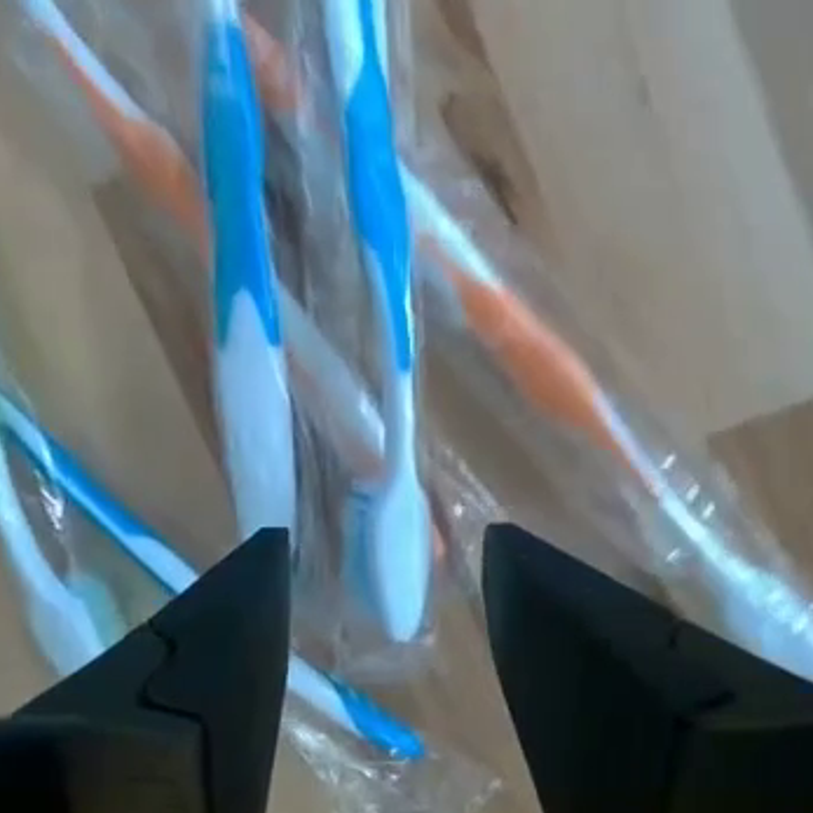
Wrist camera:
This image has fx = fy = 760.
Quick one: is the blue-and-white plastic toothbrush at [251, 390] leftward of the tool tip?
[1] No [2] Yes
2
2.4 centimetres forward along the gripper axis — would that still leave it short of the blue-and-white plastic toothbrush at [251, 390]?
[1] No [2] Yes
2
